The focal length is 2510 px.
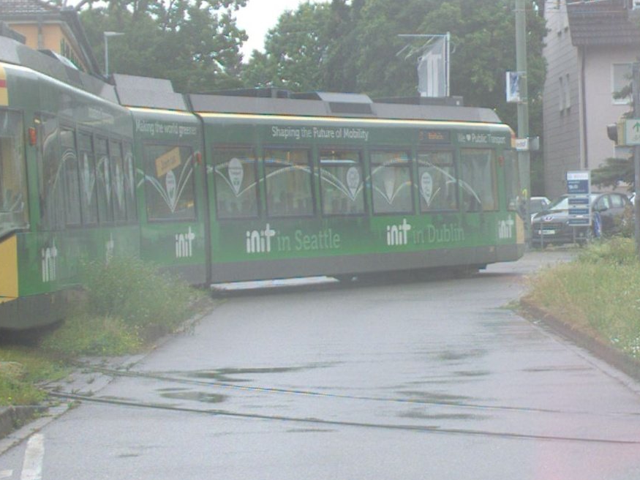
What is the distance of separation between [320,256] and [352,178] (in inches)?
73.7

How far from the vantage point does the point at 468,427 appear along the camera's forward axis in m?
16.1

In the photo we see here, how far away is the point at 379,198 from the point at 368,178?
2.05 feet

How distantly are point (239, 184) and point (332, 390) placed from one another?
68.6 feet

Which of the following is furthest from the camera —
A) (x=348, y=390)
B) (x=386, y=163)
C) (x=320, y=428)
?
(x=386, y=163)

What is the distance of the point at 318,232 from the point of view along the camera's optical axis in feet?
140

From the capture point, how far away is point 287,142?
4171cm

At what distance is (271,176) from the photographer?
1631 inches

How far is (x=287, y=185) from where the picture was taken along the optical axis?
4168cm

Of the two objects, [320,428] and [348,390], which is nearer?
[320,428]

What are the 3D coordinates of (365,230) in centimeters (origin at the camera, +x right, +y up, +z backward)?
(79, 17, -4374)

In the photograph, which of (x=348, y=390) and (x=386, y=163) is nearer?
(x=348, y=390)

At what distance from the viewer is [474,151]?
47.4 metres

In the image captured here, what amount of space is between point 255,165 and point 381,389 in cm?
2134

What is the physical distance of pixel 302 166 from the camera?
4203 cm

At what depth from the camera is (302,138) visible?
42.2 metres

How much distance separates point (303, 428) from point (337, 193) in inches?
1041

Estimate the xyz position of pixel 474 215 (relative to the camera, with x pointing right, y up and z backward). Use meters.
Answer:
(2.92, 0.46, -47.35)

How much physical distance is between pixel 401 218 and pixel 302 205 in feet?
10.7

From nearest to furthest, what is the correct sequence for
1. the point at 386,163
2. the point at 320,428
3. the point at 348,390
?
1. the point at 320,428
2. the point at 348,390
3. the point at 386,163

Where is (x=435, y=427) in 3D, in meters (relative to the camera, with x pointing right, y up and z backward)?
(0.74, -1.18, -15.92)

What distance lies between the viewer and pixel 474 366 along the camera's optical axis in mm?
22217

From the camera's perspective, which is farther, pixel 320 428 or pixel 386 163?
pixel 386 163
